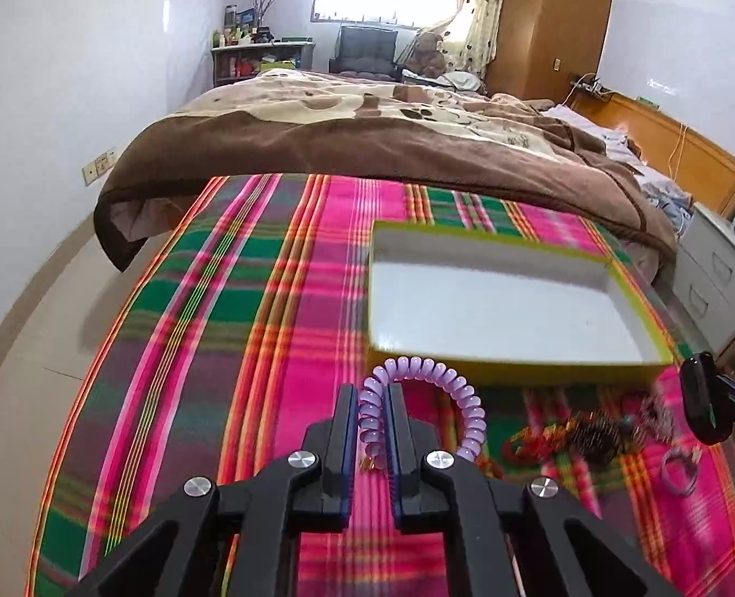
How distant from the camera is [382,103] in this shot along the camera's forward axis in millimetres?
1026

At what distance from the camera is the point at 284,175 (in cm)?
42.4

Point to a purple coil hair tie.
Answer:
(432, 394)

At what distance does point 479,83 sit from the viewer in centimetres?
219.5

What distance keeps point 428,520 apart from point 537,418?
17.8 cm

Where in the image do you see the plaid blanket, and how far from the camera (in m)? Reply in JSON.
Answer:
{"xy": [245, 317], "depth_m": 0.242}

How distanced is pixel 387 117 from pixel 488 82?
219.3 centimetres

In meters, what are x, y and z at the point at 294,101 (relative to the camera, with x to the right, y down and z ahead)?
(-0.207, -0.559, 0.826)

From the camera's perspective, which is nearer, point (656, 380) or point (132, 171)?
point (656, 380)

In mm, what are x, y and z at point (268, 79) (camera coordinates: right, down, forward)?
(-398, -877, 1105)

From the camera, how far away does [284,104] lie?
800 millimetres

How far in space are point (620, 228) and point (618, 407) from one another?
78.0cm

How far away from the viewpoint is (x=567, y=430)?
0.185 metres

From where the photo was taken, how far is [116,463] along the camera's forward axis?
0.142m

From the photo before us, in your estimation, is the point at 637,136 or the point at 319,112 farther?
the point at 637,136

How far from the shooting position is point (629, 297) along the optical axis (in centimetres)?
28.2

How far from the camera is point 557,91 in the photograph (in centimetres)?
171.4

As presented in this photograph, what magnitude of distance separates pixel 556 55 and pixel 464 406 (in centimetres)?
250.1

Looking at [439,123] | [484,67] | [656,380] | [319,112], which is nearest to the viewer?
[656,380]
